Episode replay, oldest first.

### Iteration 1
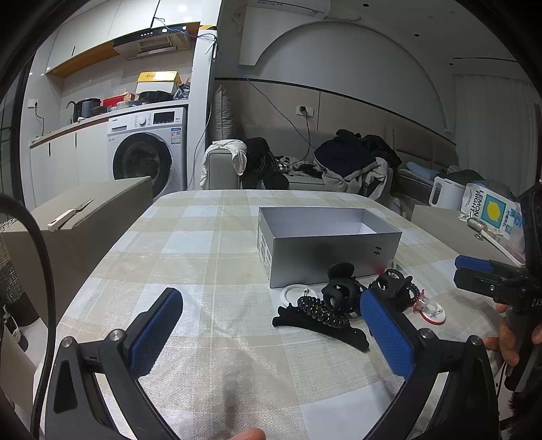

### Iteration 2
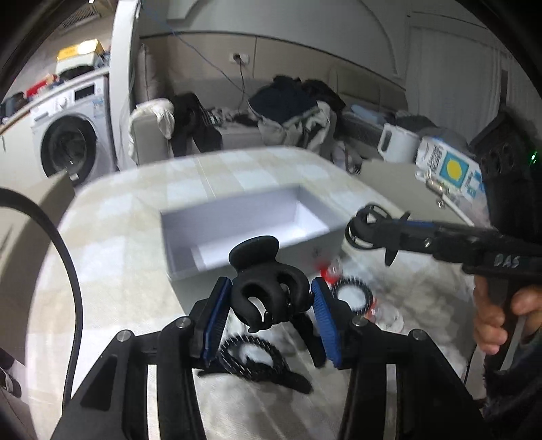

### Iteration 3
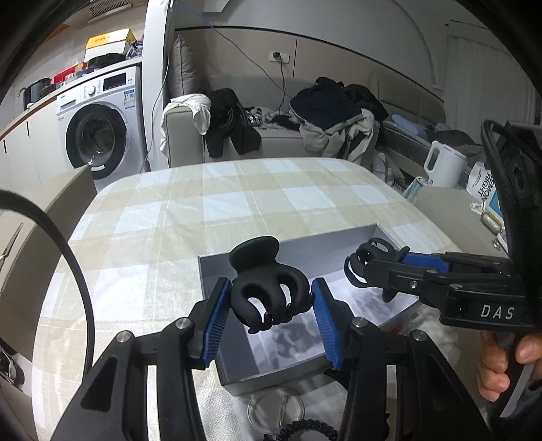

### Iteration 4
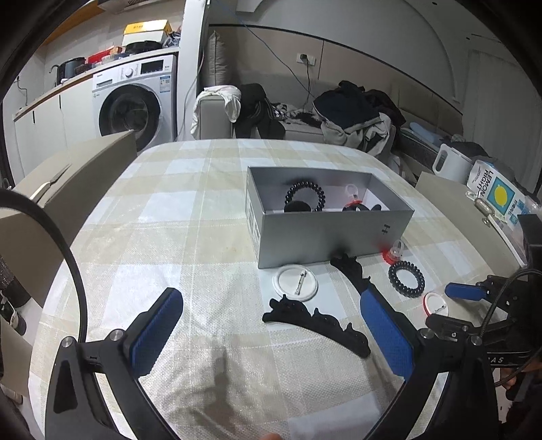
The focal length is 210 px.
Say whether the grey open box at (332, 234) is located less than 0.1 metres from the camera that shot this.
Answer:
No.
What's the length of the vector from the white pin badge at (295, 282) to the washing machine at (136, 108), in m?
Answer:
Approximately 1.448 metres.
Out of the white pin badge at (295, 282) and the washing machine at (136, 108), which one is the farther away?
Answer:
The washing machine.
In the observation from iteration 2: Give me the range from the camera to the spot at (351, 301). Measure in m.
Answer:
Approximately 0.208 metres.
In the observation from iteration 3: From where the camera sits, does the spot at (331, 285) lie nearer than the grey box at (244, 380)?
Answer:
No.
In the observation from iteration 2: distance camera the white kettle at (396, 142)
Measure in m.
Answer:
Approximately 0.783 metres.
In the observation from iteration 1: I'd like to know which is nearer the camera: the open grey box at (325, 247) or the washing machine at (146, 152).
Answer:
The open grey box.
